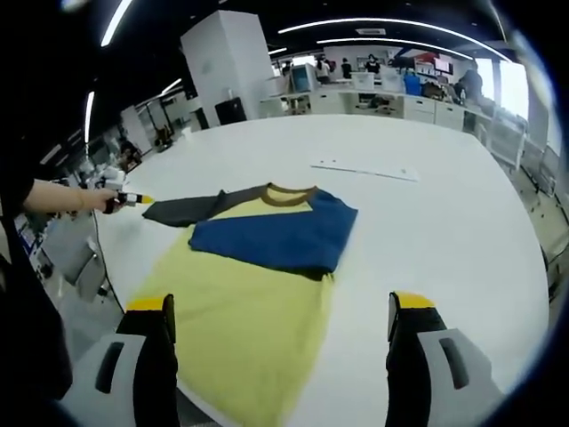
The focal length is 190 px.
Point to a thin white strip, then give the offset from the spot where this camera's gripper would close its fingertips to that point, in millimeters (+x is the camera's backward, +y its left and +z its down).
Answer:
(365,169), offset (-314, -208, -171)

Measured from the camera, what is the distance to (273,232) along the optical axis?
0.342m

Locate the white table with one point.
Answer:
[444, 205]

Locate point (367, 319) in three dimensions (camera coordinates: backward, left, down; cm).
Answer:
(-19.4, -11.1, 13.4)

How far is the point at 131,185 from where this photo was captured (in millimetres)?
913

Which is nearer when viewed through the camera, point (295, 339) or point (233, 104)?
point (295, 339)

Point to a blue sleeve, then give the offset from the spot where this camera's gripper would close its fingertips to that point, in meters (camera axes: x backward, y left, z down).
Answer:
(267,237), offset (-0.209, 0.035, -0.014)

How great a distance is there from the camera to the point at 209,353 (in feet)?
0.642

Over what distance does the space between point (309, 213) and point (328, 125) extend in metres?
0.585

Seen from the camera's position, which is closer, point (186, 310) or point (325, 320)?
point (325, 320)

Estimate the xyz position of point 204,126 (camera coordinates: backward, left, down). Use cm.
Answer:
(-327.6, 153.5, -175.8)

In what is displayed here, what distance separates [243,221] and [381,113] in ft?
13.731

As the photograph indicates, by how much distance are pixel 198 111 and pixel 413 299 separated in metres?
4.013

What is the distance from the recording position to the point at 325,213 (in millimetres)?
348

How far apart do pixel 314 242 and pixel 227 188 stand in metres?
0.326

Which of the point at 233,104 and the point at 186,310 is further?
the point at 233,104

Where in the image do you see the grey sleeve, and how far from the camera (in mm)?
[182,209], 493 mm

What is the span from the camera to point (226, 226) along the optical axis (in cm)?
38.4

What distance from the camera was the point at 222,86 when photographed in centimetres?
239.2

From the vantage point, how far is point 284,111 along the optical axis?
296.3 centimetres

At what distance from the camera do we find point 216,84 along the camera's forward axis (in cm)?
240.4
